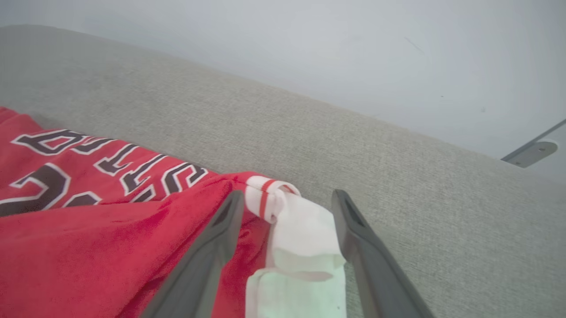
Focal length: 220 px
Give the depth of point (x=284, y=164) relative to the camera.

Approx. 8 inches

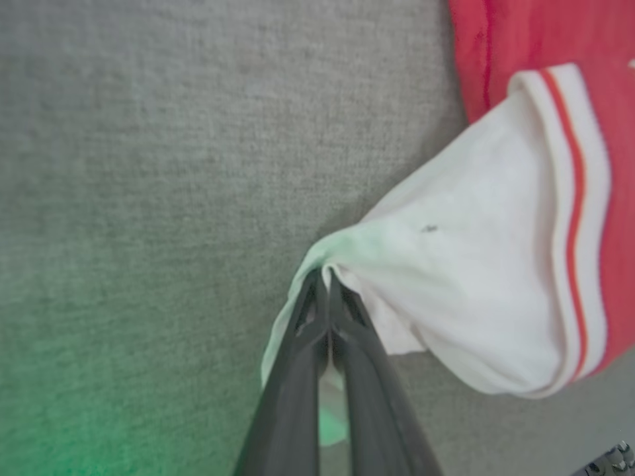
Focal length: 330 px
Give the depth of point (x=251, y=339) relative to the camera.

Approx. 3 inches

